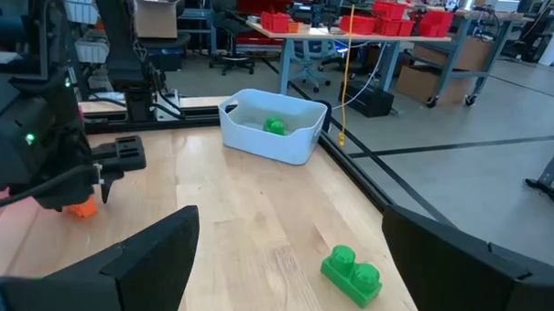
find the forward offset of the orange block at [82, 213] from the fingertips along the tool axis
Roughly 25.4 cm
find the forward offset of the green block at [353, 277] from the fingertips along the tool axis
Roughly 16.1 cm
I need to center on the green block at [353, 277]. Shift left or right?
Right
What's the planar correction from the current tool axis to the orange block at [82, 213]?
Left by 25.5 cm / down by 14.5 cm
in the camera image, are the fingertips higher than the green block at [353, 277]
Yes
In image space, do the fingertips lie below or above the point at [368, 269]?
Above
